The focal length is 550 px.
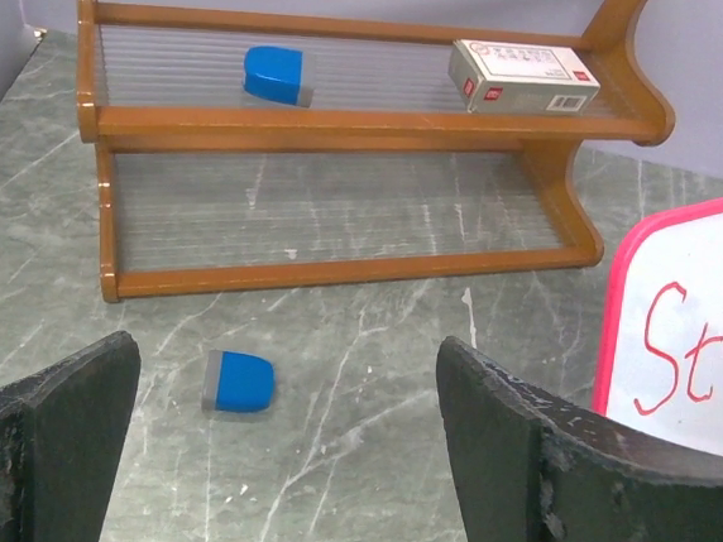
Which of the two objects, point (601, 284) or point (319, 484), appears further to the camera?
point (601, 284)

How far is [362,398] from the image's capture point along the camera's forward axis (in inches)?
17.79

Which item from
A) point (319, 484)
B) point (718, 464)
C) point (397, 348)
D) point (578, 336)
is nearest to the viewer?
point (718, 464)

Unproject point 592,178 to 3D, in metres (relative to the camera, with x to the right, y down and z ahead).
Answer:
(0.289, -0.116, 0.719)

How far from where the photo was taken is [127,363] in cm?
13.1

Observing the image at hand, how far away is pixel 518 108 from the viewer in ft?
1.51

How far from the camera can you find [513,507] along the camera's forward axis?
0.307ft

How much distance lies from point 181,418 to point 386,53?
13.76 inches

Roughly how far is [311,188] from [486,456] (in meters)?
0.49

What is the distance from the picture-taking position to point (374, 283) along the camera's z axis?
20.70 inches

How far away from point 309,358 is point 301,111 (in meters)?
0.20

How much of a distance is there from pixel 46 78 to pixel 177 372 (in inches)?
15.28

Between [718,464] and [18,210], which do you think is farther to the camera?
[18,210]

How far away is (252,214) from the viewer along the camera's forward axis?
53.4cm

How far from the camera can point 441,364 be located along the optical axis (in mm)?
143

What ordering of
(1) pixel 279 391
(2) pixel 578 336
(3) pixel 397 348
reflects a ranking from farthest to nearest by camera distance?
(2) pixel 578 336
(3) pixel 397 348
(1) pixel 279 391

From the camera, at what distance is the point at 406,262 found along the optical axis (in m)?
0.53

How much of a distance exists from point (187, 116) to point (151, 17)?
0.406 ft

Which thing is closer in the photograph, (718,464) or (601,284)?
(718,464)

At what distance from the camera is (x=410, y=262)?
1.738 feet

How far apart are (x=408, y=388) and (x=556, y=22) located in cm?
45.1

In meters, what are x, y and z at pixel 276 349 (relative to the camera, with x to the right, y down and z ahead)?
(-0.073, 0.066, 0.456)

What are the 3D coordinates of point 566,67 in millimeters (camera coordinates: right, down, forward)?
(170, -169, 472)
